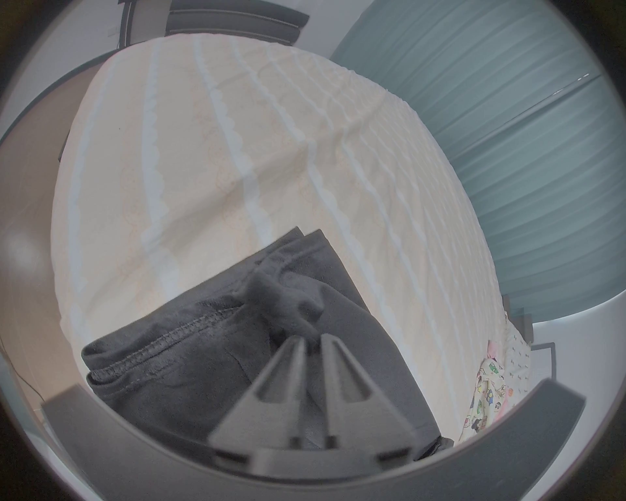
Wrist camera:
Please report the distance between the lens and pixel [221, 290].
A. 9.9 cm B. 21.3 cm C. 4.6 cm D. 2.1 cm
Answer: A
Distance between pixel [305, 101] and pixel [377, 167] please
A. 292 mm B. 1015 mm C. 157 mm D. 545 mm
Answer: C
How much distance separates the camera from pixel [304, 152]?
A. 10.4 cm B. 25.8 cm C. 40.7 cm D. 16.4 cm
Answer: D
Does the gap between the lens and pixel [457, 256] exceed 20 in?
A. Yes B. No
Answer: B
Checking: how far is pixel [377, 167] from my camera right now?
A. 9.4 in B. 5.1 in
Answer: A
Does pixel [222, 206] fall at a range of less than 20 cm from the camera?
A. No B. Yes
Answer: B
